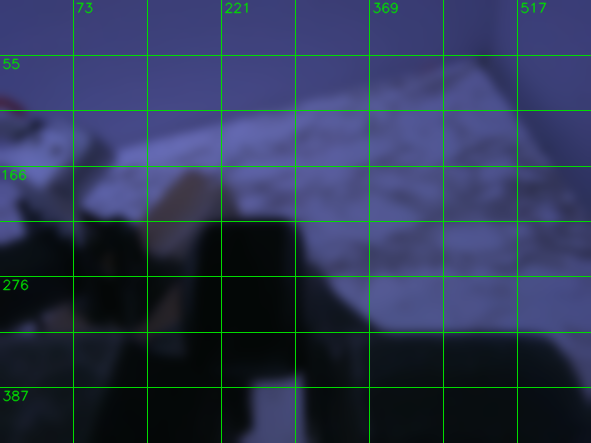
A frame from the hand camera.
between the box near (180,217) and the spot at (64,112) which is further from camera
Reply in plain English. That's the spot at (64,112).
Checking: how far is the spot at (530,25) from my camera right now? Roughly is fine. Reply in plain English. Roughly 534 mm from the viewpoint.
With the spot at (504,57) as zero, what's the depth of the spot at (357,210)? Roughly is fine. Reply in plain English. About -85 mm.
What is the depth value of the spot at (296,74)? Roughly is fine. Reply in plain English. I'd estimate 687 mm.
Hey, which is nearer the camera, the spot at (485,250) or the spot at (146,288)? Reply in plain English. The spot at (146,288), by the look of it.
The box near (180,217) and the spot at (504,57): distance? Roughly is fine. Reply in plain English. Around 613 mm.
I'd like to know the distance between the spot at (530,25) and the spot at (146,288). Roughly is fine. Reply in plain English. About 634 mm.
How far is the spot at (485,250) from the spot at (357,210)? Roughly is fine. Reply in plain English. That's roughly 177 mm.
